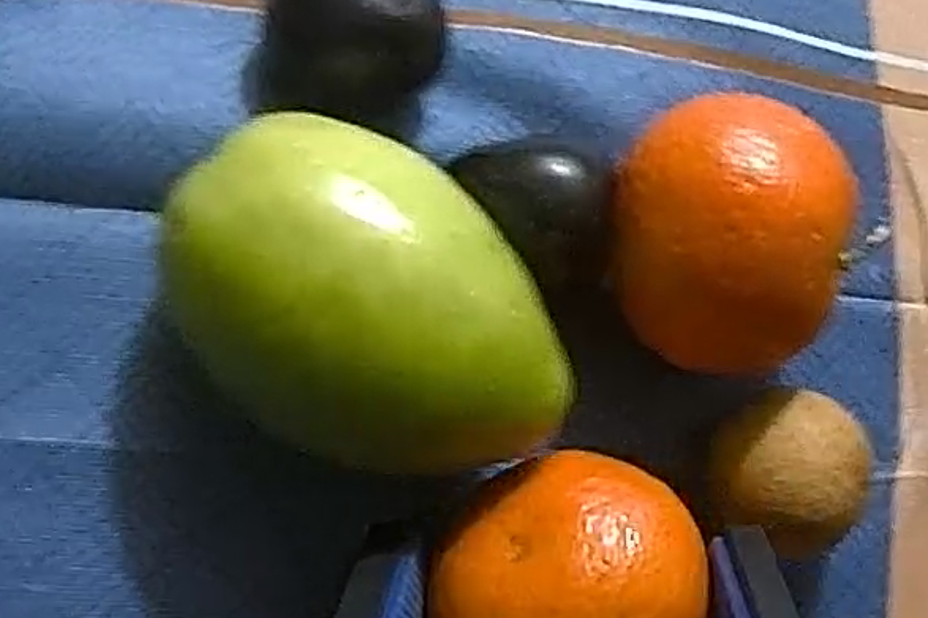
If I put my fingers on the left side of the green fruit at x=340, y=283, from the camera's view, are they between the green fruit at x=340, y=283 and the dark fruit at x=541, y=190?
Answer: No
A speaker who always confuses left and right asks for 'the left one' of the green fruit at x=340, y=283 and the dark fruit at x=541, y=190 in this picture. Which do they actually want, the dark fruit at x=541, y=190 or the green fruit at x=340, y=283?
Answer: The dark fruit
In top-left-origin pixel coordinates, would checking whether the y of the green fruit at x=340, y=283 exceeds the y of the dark fruit at x=541, y=190 return true?
Answer: Yes
